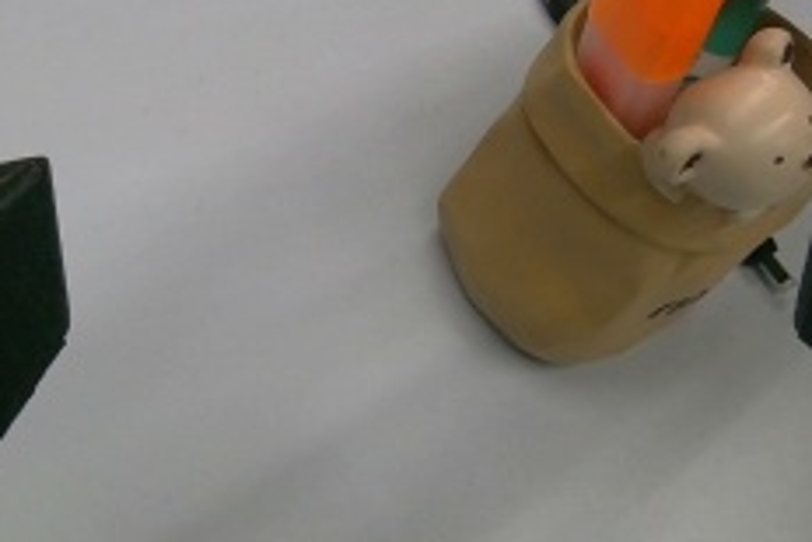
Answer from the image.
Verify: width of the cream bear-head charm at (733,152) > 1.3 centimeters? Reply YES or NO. YES
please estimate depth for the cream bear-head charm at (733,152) 13.2 centimeters
